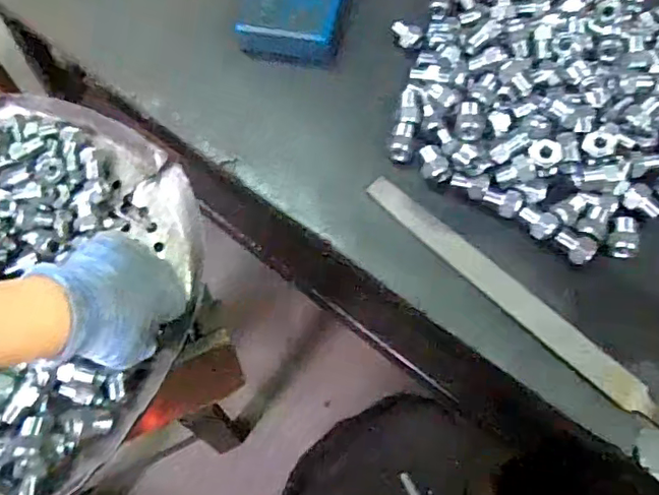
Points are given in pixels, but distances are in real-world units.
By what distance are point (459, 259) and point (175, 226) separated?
0.822 feet

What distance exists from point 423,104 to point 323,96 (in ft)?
0.30

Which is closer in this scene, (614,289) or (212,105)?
(614,289)

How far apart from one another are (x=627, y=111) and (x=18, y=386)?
1.705 ft

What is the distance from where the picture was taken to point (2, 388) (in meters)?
0.42

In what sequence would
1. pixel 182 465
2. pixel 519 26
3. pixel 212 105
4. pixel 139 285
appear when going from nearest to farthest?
pixel 139 285 → pixel 519 26 → pixel 212 105 → pixel 182 465

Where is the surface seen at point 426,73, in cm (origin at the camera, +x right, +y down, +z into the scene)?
(8.7, -15.6, 52.5)

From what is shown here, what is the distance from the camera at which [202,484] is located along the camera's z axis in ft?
3.13

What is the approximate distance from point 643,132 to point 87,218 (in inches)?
18.97

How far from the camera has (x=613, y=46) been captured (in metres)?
0.50

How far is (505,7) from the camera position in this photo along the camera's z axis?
0.54 metres

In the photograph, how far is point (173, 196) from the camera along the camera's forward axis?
53.2 centimetres

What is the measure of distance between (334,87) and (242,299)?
0.56m

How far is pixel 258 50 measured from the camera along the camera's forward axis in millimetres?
548

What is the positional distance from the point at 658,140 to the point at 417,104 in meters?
0.20

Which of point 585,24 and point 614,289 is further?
point 585,24

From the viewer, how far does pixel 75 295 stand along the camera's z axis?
1.184 feet

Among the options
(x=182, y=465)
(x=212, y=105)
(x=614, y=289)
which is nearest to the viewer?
(x=614, y=289)

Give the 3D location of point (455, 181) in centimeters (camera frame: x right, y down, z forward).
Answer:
(10.2, -5.4, 48.0)

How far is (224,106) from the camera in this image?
54.3 centimetres

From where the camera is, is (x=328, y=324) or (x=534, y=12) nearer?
(x=534, y=12)

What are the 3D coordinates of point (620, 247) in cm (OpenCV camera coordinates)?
(22.3, 0.0, 45.1)

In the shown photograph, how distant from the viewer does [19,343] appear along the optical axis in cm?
33.6
